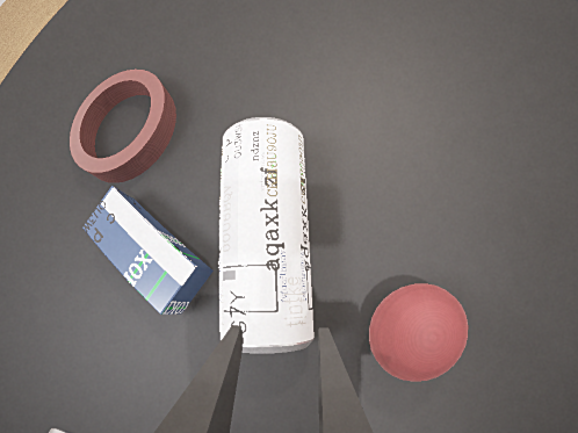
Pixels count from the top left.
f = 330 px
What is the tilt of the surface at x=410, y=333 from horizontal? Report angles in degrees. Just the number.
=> 24
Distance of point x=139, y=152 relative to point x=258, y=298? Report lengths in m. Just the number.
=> 0.15
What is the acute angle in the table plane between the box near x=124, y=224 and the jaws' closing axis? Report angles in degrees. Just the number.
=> 35
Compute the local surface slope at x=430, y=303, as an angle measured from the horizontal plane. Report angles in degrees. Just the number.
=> 38
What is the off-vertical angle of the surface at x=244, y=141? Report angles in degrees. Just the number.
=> 76
